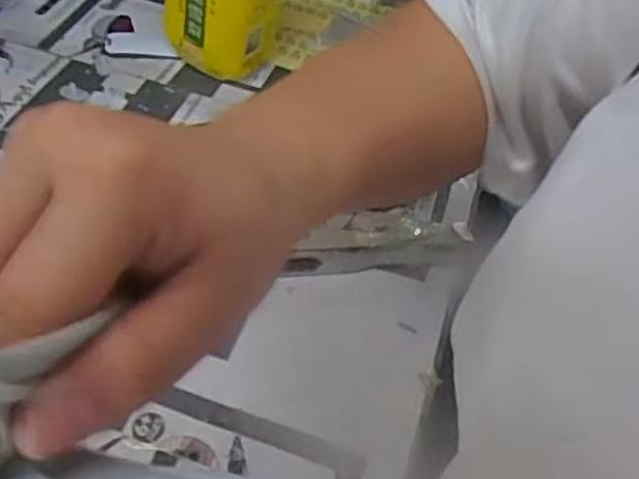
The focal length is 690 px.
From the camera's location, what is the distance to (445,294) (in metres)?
0.509

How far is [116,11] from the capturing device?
0.718m

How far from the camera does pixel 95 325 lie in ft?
0.452

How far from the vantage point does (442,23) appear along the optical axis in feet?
0.967

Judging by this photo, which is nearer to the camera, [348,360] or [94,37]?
[348,360]

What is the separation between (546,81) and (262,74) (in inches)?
17.09

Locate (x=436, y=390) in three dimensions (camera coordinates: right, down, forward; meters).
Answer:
(0.075, 0.096, 0.465)

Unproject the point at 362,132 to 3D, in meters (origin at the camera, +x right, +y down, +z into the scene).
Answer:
(0.015, -0.037, 0.238)

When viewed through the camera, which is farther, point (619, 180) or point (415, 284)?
point (415, 284)

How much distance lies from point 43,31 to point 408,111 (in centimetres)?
55.8

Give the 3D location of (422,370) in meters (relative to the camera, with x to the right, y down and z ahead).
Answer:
(0.068, 0.086, 0.475)

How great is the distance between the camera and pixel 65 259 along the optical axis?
0.135 m

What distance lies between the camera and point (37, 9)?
0.716m

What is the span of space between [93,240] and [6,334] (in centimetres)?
2.3

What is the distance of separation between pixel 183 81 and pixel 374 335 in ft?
1.039

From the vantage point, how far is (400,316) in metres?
0.500

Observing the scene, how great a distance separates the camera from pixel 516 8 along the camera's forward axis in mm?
272

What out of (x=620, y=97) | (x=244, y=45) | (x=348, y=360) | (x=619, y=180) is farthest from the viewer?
(x=244, y=45)

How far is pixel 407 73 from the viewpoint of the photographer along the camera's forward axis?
0.911 feet

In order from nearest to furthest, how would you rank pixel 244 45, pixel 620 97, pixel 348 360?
pixel 620 97 → pixel 348 360 → pixel 244 45

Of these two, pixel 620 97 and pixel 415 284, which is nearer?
pixel 620 97

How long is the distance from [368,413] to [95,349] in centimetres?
33.8

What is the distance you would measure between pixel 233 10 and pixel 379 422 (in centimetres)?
36.0
